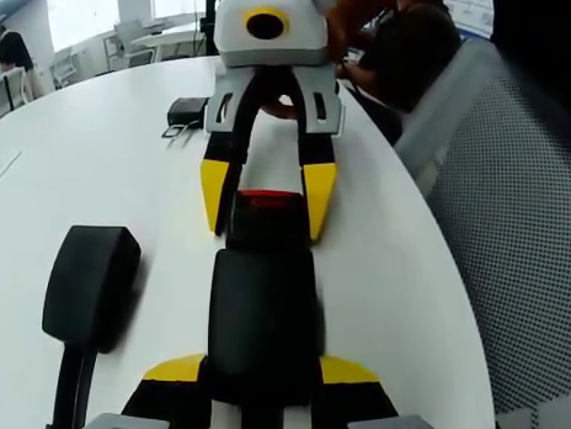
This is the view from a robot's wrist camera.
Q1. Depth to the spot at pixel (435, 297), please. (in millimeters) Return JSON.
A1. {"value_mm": 149}

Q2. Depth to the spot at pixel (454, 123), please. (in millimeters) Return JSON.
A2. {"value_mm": 222}

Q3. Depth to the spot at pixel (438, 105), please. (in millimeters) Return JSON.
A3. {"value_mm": 231}

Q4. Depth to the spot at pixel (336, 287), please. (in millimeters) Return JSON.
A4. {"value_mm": 150}

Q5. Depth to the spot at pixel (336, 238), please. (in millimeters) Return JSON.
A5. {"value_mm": 177}

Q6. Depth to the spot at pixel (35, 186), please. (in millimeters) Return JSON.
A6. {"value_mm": 193}

